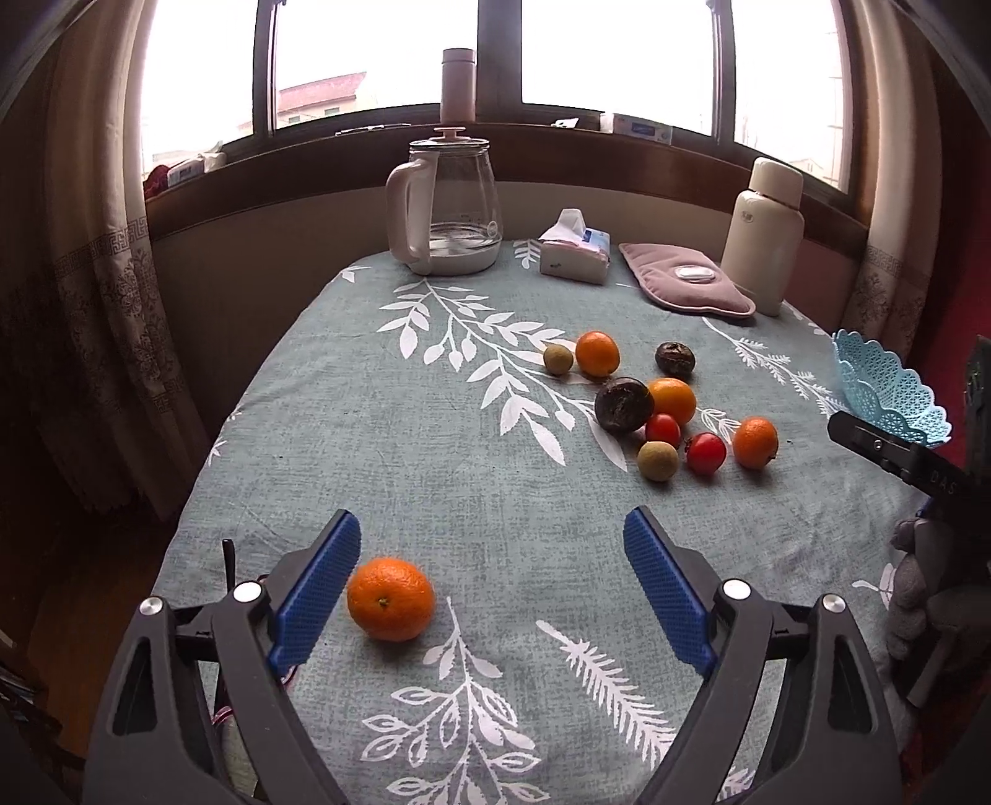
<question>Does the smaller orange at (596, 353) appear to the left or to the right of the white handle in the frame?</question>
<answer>right</answer>
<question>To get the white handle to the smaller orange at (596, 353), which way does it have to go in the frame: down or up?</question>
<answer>down</answer>
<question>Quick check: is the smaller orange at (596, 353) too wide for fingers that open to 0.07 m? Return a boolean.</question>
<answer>false</answer>
